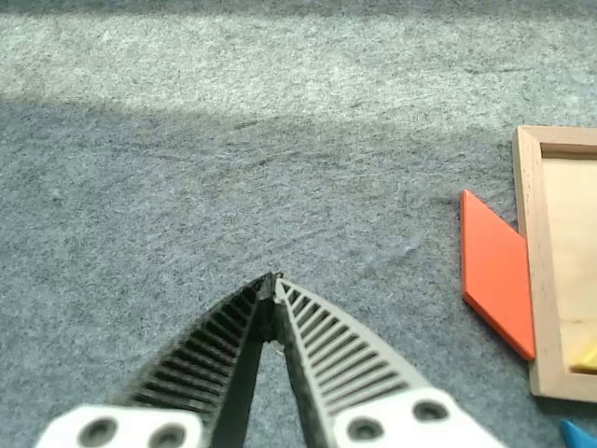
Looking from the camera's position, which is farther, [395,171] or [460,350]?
[395,171]

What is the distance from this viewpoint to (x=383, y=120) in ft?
0.71

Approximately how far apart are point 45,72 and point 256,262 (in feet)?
0.60

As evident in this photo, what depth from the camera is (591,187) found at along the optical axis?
0.19m

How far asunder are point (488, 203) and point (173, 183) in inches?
6.03

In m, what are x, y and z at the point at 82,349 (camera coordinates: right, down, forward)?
(-0.095, 0.056, 0.187)

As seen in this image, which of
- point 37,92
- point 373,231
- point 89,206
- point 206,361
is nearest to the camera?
point 206,361

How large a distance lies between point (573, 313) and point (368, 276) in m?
0.08

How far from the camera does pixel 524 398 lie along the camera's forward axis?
0.533ft

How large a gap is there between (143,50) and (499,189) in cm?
21.5

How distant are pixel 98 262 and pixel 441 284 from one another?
15.9 centimetres

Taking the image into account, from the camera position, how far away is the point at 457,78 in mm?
224

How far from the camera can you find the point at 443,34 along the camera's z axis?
0.777 ft

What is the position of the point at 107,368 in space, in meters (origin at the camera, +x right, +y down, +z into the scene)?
(-0.082, 0.063, 0.183)

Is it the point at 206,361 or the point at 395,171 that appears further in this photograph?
the point at 395,171

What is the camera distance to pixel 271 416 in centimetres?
16.9

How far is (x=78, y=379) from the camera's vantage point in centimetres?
18.2

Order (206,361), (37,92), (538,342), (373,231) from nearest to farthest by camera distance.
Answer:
(206,361) → (538,342) → (373,231) → (37,92)

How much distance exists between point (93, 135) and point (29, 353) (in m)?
0.12

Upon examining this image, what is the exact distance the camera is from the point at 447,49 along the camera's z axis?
0.762 ft

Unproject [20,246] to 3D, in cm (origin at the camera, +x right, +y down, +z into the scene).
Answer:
(-13.8, 1.2, 21.0)

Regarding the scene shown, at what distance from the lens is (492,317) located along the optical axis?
167mm

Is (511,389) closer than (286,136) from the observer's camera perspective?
Yes
